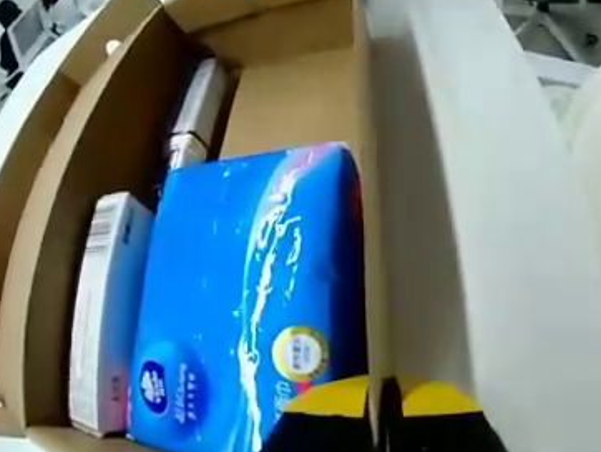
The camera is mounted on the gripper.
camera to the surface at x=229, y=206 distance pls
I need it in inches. 5.8 inches.
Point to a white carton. x=97, y=313
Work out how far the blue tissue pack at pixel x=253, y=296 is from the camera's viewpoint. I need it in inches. 4.9 inches.
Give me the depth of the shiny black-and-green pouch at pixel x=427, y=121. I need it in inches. No shiny black-and-green pouch in this image.
